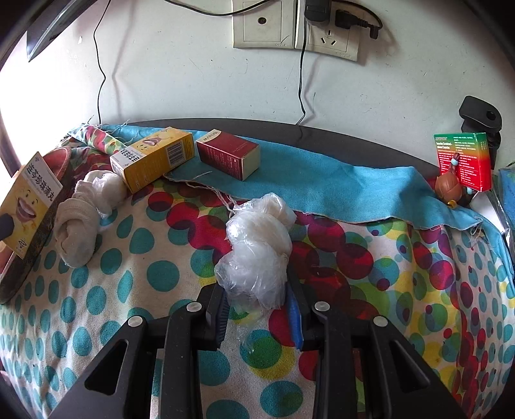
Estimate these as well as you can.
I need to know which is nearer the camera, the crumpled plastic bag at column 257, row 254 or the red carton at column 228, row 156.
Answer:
the crumpled plastic bag
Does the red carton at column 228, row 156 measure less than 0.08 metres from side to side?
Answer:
yes
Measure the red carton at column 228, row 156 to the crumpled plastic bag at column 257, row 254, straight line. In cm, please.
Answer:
approx. 10.9 centimetres
